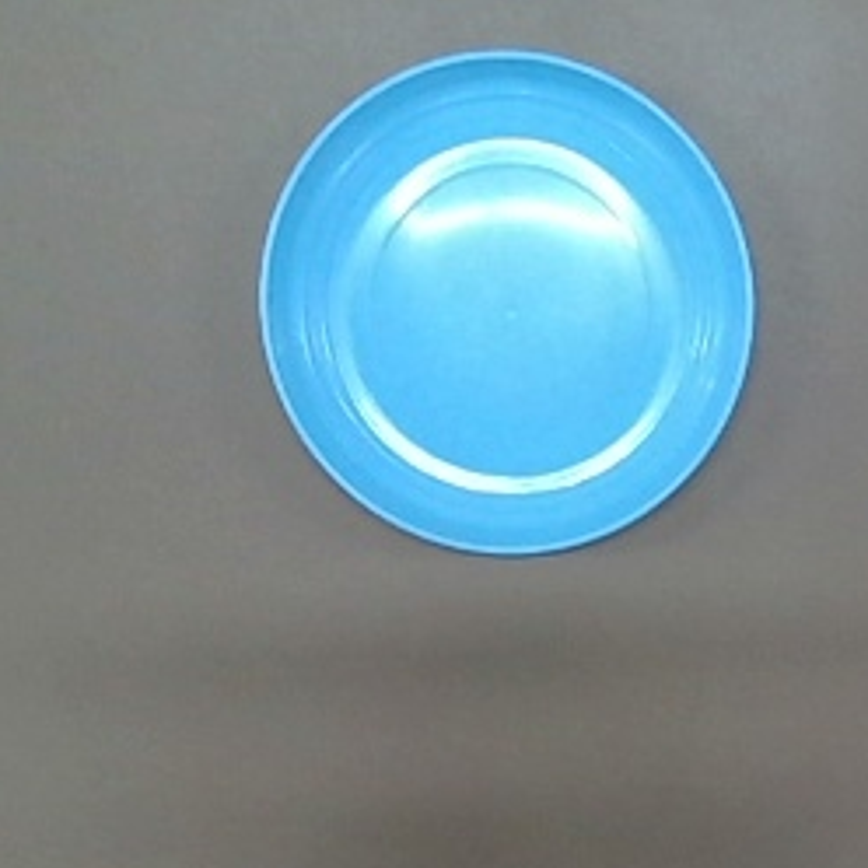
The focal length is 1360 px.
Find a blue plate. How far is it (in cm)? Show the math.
Location: (509, 271)
Edge pixels: (505, 54), (505, 551)
Apparent size = 551 - 54 = 497 px
Actual size ≈ 19.6 cm
Depth = focal length * actual size / apparent size = 1360 * 19.6 / 497 = 53.6 cm
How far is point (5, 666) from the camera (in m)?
0.593
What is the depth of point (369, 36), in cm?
54.1
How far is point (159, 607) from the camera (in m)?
0.589
